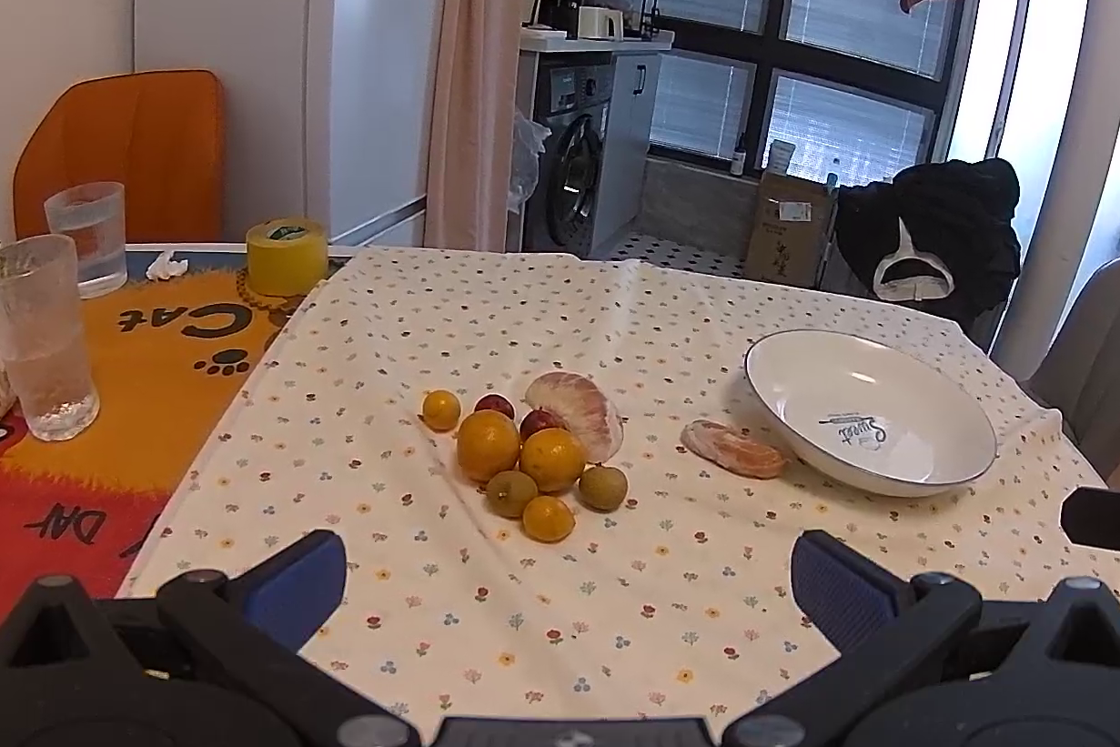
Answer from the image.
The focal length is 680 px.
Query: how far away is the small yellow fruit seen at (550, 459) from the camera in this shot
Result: 38.2 centimetres
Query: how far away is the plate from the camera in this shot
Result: 51.5 centimetres
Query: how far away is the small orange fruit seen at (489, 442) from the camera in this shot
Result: 38.3 centimetres
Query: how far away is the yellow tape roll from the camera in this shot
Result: 56.6 centimetres
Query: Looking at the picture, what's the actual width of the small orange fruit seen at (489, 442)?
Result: 3.8 centimetres
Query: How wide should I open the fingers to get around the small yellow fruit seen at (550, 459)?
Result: 3.3 centimetres
